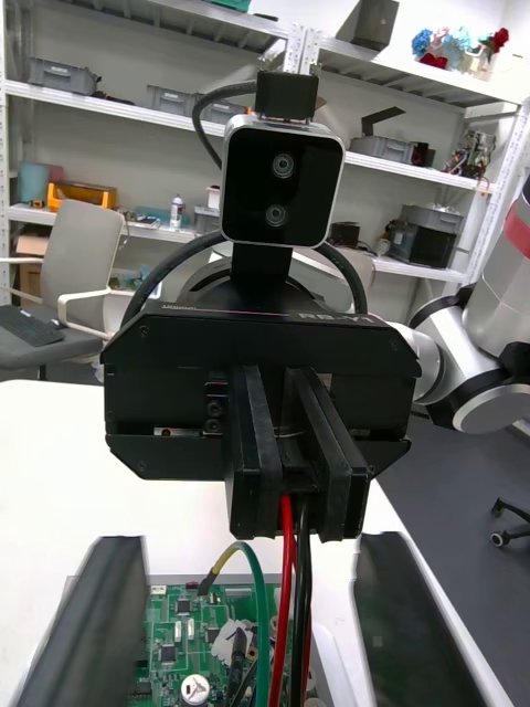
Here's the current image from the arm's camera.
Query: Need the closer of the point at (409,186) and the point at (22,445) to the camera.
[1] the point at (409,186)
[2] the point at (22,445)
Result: [2]
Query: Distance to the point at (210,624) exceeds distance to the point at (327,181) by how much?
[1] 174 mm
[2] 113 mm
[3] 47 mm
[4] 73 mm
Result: [1]
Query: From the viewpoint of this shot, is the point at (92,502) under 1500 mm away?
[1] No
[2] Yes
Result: [2]
